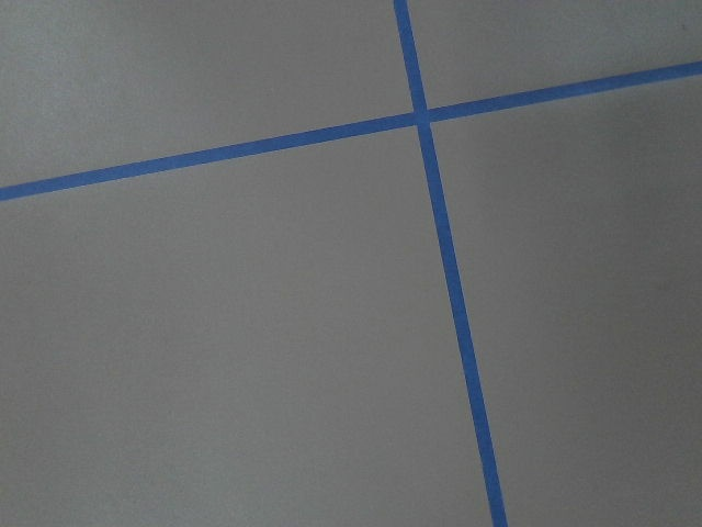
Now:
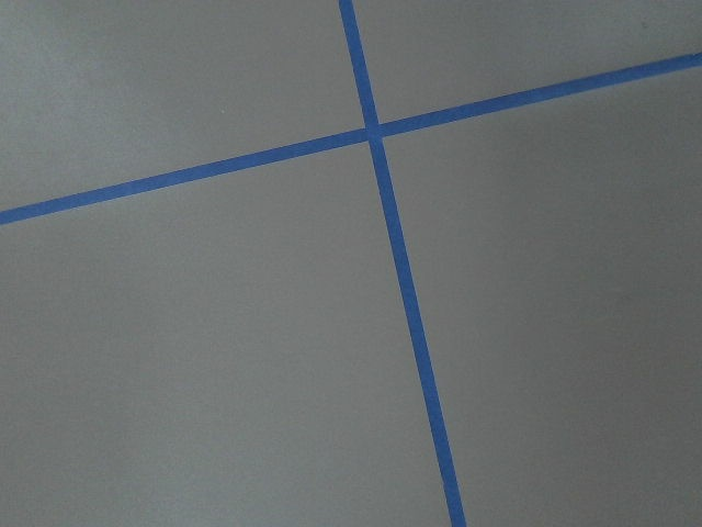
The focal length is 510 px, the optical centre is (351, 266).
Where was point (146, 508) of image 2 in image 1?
[177, 487]
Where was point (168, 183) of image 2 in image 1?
[213, 159]
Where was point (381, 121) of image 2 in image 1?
[429, 106]
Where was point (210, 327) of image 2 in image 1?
[251, 304]
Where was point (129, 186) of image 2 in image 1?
[174, 159]
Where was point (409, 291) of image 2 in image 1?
[453, 274]
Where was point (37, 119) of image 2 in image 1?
[81, 89]
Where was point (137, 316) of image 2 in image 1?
[177, 291]
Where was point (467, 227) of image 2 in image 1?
[511, 214]
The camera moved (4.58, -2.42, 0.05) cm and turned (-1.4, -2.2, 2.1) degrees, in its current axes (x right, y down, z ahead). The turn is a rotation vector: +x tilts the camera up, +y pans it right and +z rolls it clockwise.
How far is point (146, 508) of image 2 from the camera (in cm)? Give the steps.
Match in image 1: (177, 487)
Lens distortion: small
With the camera's turn undone = (177, 487) rotated by (1.4, 2.2, -2.1) degrees = (208, 476)
Shift in x = 208 − 146 = 62 px
Pixels from centre = 208 − 351 = -143 px
Depth = (focal length × move right − pixels from centre × move ahead) ÷ shift = (510 × 4.58 − (-143) × 0.05) ÷ 62 = (2335.8 − (-7.15)) ÷ 62 = 2342.95 ÷ 62 = 37.8 cm
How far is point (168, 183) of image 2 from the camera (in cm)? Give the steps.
Match in image 1: (213, 159)
Lens distortion: small
With the camera's turn undone = (213, 159) rotated by (1.4, 2.2, -2.1) degrees = (229, 152)
Shift in x = 229 − 168 = 61 px
Pixels from centre = 229 − 351 = -122 px
Depth = (focal length × move right − pixels from centre × move ahead) ÷ shift = (510 × 4.58 − (-122) × 0.05) ÷ 61 = (2335.8 − (-6.1)) ÷ 61 = 2341.9 ÷ 61 = 38.4 cm
